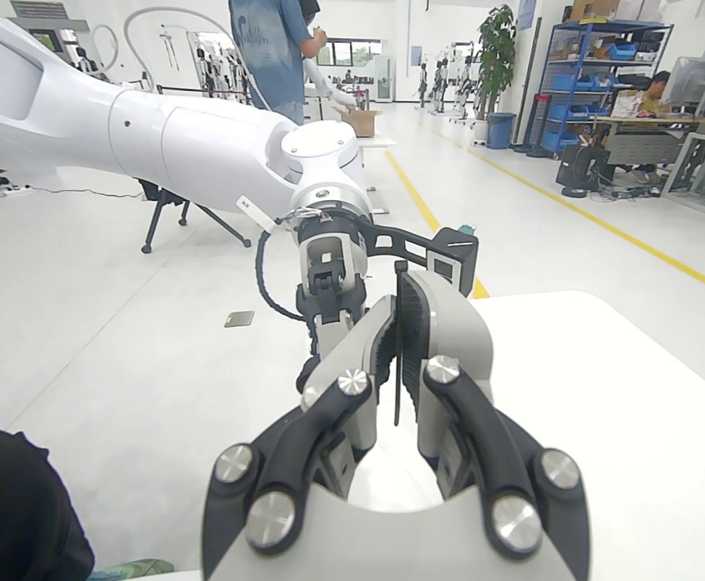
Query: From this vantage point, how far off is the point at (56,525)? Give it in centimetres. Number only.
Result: 66.6
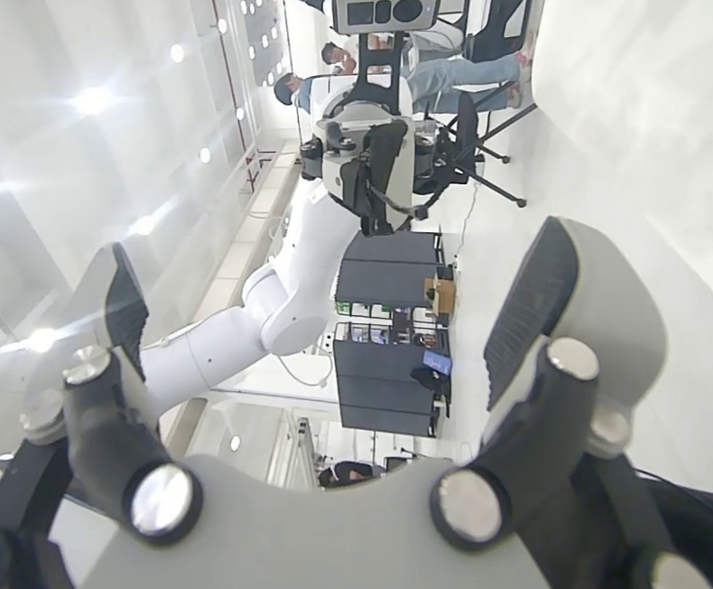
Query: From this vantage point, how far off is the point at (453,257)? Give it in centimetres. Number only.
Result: 453.3
